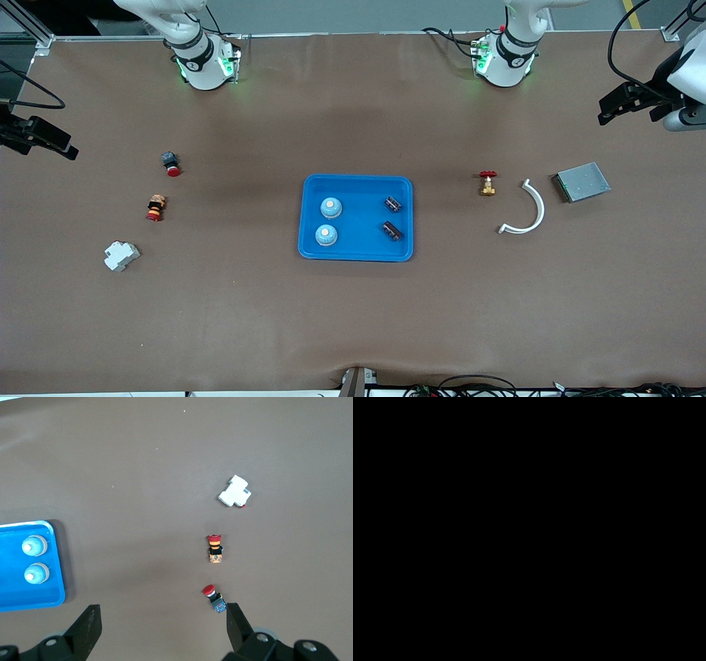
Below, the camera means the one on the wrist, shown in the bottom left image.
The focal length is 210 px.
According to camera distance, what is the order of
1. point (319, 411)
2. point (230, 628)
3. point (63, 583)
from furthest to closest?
point (63, 583)
point (319, 411)
point (230, 628)

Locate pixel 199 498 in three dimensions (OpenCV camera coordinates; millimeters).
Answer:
(62, -89, 615)

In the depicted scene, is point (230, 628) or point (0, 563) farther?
point (0, 563)

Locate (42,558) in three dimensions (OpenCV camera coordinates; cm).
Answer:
(-41.8, 8.7, 65.4)

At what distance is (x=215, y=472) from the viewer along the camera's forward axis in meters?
0.60

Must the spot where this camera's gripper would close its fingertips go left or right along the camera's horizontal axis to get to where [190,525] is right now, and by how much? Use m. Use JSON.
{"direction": "right", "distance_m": 0.048}

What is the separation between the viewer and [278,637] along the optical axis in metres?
0.65

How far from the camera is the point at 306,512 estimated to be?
604mm

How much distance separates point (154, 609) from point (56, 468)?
514 mm

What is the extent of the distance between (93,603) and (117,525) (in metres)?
0.26

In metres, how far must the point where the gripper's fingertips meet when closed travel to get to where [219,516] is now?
0.48

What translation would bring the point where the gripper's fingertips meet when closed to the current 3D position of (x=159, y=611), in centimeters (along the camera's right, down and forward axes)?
(-4.7, 19.2, 49.3)

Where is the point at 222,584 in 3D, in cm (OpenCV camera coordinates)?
(13.4, 16.3, 63.8)

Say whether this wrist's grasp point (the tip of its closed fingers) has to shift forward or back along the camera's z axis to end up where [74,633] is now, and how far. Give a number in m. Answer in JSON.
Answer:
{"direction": "back", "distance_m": 0.051}

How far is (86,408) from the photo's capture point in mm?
601

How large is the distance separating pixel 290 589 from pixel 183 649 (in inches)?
14.82

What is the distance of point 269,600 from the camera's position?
637 mm

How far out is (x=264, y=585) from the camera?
0.63m

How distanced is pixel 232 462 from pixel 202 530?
0.696 feet

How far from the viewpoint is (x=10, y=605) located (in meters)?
0.66

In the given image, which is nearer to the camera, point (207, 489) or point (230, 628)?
point (230, 628)

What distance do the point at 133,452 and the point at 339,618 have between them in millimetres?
782

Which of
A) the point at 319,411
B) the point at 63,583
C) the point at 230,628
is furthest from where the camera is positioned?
the point at 63,583

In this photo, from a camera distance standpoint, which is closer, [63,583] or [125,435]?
[125,435]

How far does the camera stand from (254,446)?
0.59m

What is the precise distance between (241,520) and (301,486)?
0.19 metres

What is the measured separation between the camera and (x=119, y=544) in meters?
0.64
